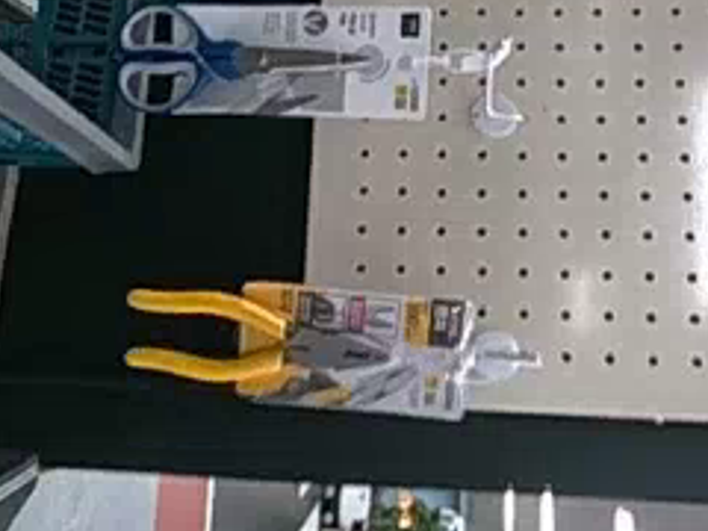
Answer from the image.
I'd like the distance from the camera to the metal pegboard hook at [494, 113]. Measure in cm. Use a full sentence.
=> Seen from the camera, the metal pegboard hook at [494, 113] lies at a depth of 47.1 cm.
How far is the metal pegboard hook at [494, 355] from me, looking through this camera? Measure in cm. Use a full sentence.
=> The camera sees the metal pegboard hook at [494, 355] at a depth of 43.2 cm.
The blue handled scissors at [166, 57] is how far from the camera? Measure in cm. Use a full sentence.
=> The estimated depth of the blue handled scissors at [166, 57] from the camera is 41.8 cm.
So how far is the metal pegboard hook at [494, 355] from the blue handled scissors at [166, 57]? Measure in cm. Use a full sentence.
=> The Euclidean distance from the metal pegboard hook at [494, 355] to the blue handled scissors at [166, 57] measures 29.4 cm.
